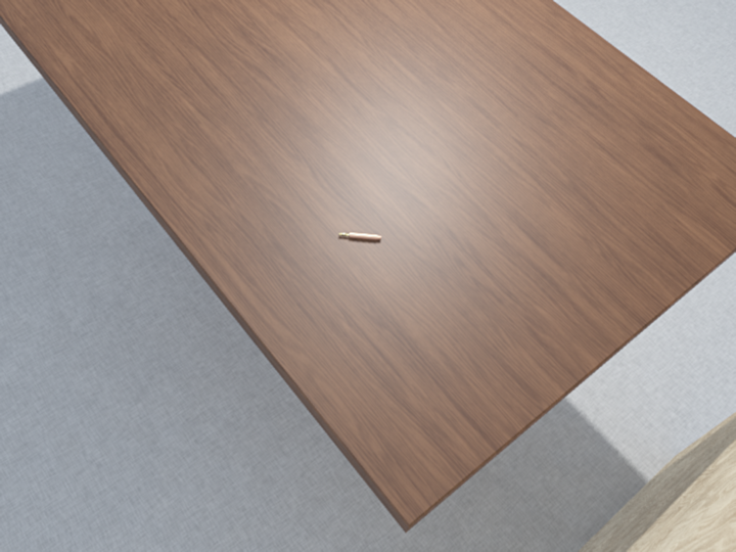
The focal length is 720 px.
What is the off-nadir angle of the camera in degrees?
roughly 32 deg

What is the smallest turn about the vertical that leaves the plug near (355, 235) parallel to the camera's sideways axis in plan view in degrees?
roughly 3 deg

